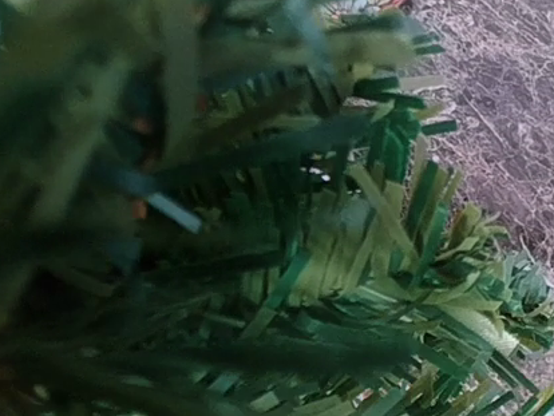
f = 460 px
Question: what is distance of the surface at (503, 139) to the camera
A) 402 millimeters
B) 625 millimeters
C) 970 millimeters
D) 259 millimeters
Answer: D

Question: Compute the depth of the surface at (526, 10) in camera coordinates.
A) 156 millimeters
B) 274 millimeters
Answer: B

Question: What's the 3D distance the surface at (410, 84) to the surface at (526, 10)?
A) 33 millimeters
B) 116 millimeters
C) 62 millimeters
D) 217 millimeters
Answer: B

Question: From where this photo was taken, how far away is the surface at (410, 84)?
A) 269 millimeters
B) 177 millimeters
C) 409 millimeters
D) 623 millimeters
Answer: A

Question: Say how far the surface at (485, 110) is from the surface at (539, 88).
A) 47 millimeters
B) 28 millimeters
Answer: A

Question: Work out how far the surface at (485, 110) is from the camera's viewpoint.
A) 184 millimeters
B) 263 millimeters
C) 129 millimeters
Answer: B

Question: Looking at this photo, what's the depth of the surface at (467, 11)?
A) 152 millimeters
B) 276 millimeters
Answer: B

